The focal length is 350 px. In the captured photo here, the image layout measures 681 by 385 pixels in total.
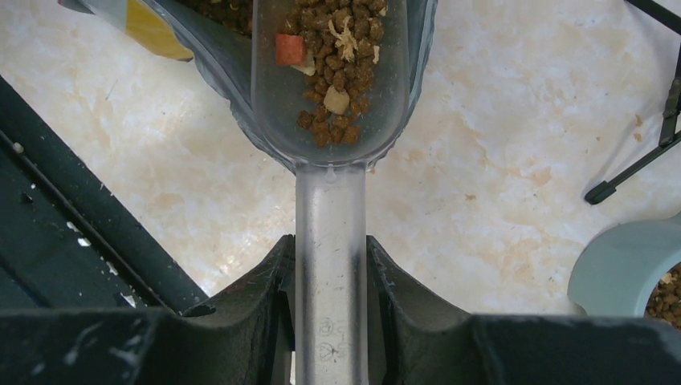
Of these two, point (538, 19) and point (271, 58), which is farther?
point (538, 19)

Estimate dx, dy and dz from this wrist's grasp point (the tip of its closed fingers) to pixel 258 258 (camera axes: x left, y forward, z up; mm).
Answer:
(66, 143, -33)

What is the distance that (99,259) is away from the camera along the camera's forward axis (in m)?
0.29

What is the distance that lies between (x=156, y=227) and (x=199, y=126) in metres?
0.09

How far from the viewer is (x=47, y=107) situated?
0.956 feet

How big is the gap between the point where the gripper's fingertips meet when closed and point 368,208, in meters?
0.15

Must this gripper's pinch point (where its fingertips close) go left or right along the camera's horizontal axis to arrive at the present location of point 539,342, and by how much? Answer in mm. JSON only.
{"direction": "right", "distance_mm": 23}

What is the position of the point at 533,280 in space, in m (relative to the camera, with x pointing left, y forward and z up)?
(-0.166, 0.297, -0.074)

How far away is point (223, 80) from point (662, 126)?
34.8cm

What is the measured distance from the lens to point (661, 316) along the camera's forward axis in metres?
0.28

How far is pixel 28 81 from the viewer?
292 mm

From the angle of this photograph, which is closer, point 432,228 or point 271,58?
point 271,58

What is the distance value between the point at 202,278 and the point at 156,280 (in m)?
0.04

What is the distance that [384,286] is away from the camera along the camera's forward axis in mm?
91

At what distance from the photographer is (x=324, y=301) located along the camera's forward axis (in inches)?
4.48

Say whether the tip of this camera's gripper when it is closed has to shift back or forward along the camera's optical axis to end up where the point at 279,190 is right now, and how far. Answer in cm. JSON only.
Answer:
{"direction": "forward", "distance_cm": 14.5}

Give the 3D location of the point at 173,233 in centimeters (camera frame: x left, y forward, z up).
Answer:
(14.1, 29.1, -3.2)

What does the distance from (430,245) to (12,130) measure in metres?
0.37

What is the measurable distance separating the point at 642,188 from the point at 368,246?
1.021 ft

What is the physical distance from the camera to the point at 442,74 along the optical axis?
30.1 centimetres

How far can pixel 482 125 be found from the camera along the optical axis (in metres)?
0.30

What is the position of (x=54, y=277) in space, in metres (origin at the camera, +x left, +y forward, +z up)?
(0.237, 0.284, -0.069)

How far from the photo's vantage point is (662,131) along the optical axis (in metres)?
0.28

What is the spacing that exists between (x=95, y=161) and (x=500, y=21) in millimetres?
370

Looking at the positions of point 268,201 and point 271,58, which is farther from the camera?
point 268,201
